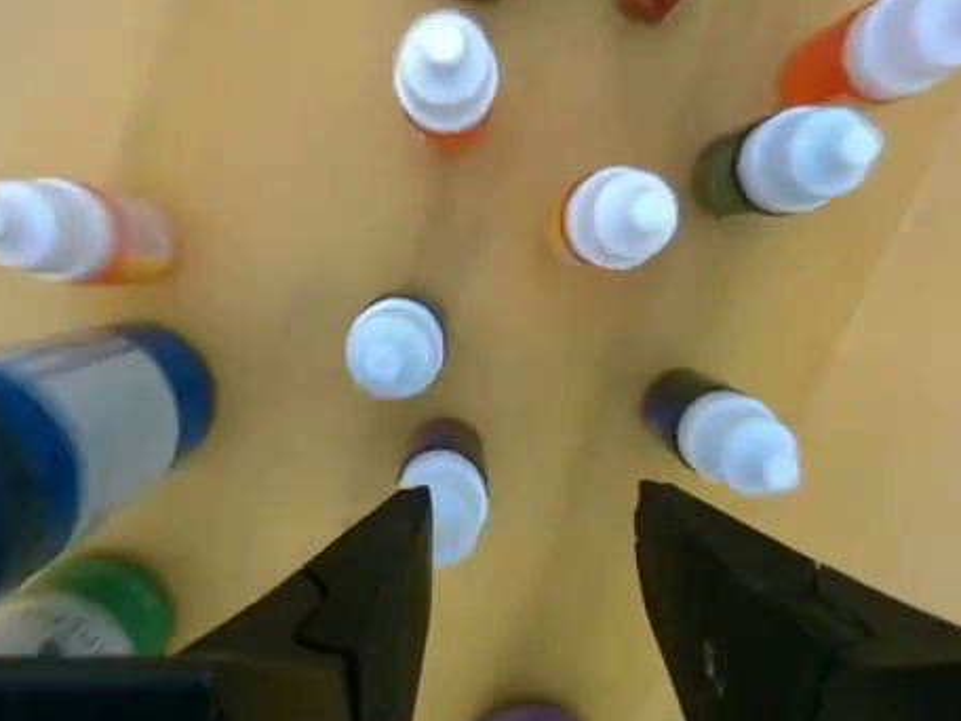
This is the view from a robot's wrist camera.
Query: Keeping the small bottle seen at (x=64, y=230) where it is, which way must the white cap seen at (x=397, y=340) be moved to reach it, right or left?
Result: left
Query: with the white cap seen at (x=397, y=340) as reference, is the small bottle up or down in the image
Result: up
